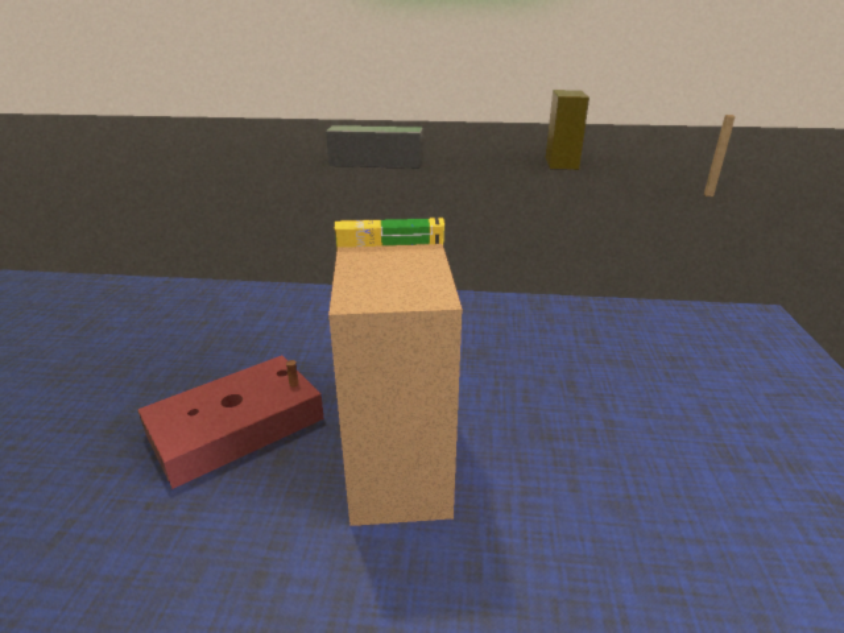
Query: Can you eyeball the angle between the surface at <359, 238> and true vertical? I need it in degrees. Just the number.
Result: 14
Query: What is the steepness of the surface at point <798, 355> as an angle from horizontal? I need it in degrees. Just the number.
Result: 0
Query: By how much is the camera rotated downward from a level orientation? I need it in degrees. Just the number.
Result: 30
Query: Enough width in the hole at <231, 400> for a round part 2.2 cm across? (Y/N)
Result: N.
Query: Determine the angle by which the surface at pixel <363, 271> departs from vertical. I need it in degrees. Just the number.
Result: 90
